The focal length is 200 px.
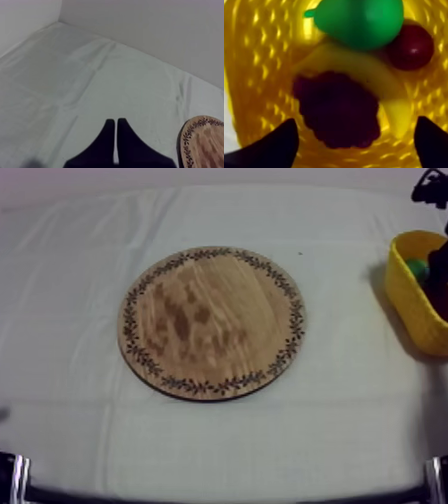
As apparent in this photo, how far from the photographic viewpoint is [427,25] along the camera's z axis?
0.17 meters

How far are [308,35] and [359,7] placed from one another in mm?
78

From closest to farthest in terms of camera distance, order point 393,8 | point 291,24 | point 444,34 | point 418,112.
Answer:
point 393,8 → point 444,34 → point 291,24 → point 418,112

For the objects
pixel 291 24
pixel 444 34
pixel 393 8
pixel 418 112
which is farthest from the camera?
pixel 418 112

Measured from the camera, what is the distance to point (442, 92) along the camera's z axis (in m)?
0.17

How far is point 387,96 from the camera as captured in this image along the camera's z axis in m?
0.18

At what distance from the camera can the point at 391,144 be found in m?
0.22

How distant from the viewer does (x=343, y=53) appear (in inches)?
6.76

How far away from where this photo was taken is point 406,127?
0.679 feet

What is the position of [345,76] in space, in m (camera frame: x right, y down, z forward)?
(0.009, -0.007, 0.176)

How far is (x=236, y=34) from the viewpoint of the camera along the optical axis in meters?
0.11

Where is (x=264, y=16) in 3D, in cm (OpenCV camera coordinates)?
(-5.3, -4.8, 13.0)

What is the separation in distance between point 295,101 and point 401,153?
0.13m

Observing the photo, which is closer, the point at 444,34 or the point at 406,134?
the point at 444,34

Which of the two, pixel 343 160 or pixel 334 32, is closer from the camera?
pixel 334 32

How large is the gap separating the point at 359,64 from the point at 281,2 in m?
0.09

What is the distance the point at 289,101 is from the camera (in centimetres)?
19.2

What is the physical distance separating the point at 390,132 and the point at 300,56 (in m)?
0.13

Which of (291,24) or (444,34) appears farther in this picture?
(291,24)

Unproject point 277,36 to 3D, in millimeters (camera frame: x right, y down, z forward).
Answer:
(-50, -40, 158)

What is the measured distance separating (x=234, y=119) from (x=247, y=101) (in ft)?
0.07

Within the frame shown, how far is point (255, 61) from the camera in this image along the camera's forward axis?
0.14 meters

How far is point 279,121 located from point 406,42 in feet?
0.44
